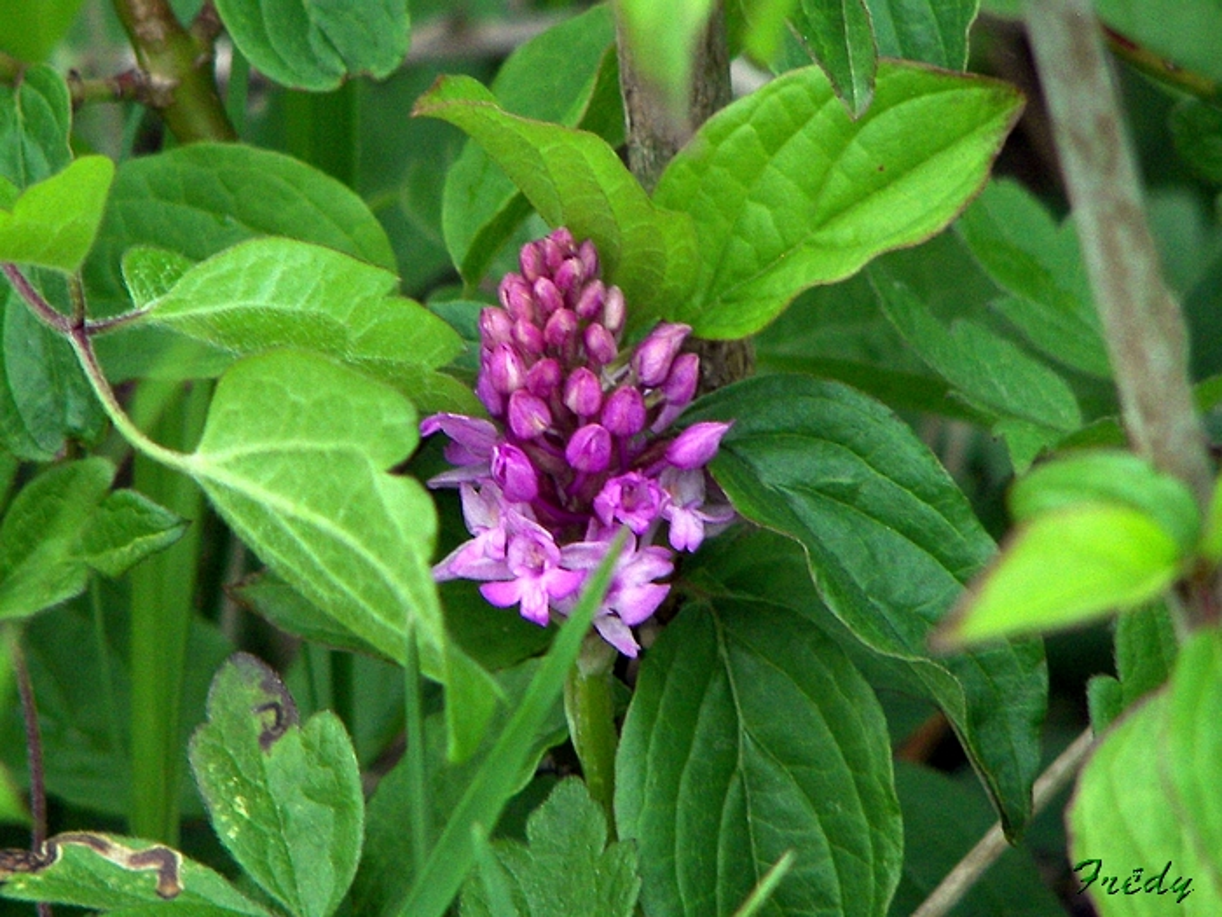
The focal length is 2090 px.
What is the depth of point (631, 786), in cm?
25.9
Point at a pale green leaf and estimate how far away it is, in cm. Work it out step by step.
Pixel: (826, 182)
Endpoints: (669, 315), (1011, 88)
Apparent span = sqrt((1011 - 669)^2 + (315 - 88)^2) = 410 px
True span: about 5.1 cm
Depth = focal length * true span / apparent span = 2090 * 5.1 / 410 = 26.0 cm
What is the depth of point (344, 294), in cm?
24.5
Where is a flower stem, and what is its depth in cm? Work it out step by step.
Pixel: (594, 720)
Endpoints: (587, 634), (611, 835)
Apparent span = sqrt((611 - 587)^2 + (835 - 634)^2) = 202 px
True span: about 2.6 cm
Depth = focal length * true span / apparent span = 2090 * 2.6 / 202 = 26.9 cm
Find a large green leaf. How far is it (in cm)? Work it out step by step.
Pixel: (884, 554)
Endpoints: (758, 379), (1037, 767)
Apparent span = sqrt((1037 - 758)^2 + (767 - 379)^2) = 478 px
True span: about 5.9 cm
Depth = focal length * true span / apparent span = 2090 * 5.9 / 478 = 25.8 cm
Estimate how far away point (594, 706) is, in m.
0.271
